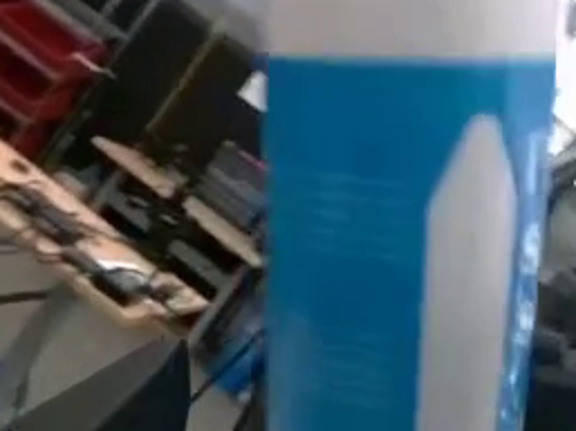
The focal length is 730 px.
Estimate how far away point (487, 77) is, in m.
0.095
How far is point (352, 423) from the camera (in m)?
0.108
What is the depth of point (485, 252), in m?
0.102
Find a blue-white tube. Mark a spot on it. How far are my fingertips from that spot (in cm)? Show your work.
Where the fingertips would meet: pixel (396, 373), depth ≈ 11.0 cm
Blue-white tube: pixel (415, 263), depth ≈ 10.0 cm
Ahead = object depth − fingertip depth = 10.0 − 11.0 = -1.0 cm
Right of the fingertips ≈ 0.2 cm
Down from the fingertips ≈ -1.7 cm
Total distance = √(ahead² + right² + down²) = √((-1.0)² + 0.2² + (-1.7)²) = 2.0 cm
